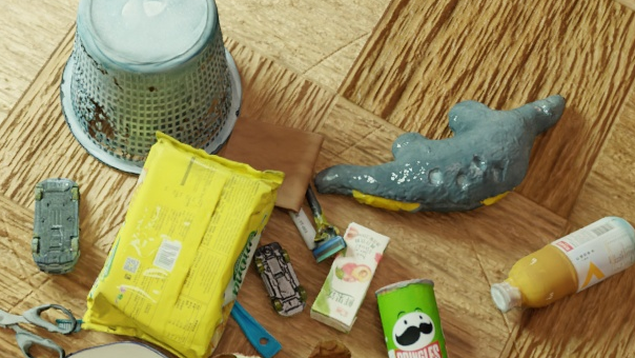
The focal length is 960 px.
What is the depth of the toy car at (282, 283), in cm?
114.3
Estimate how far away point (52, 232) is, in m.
1.115
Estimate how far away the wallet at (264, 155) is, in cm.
117.5
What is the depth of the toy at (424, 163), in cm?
119.3
